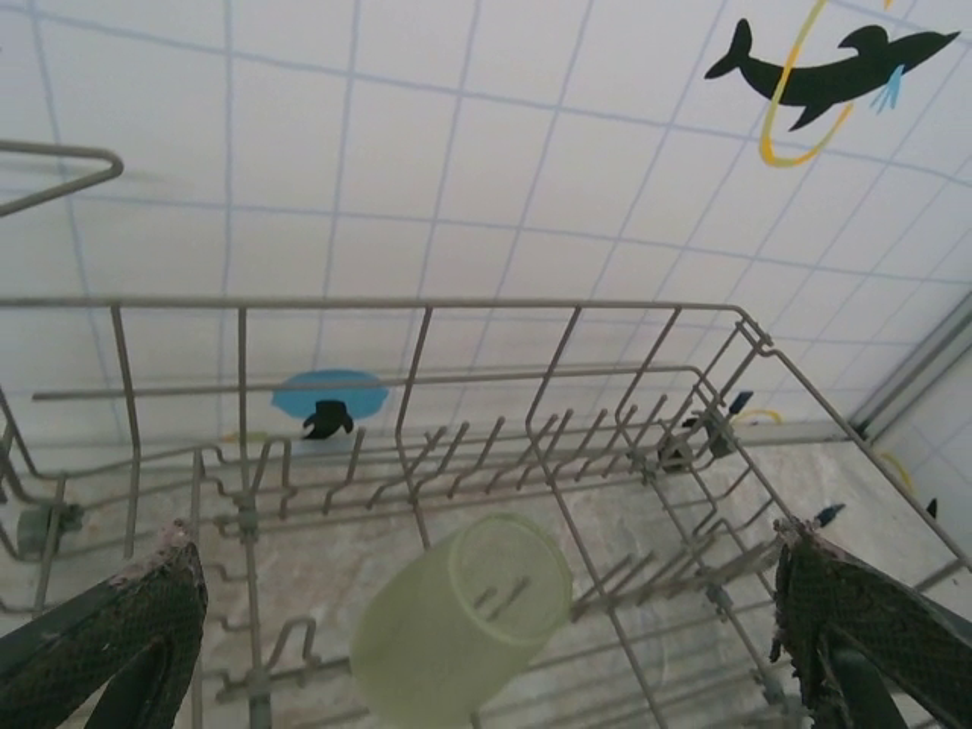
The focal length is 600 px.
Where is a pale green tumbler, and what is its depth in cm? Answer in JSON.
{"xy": [460, 621], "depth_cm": 23.8}
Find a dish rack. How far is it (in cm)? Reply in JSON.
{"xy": [629, 451], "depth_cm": 50.7}
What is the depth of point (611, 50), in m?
0.345
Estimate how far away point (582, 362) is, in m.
0.526
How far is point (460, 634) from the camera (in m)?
0.239
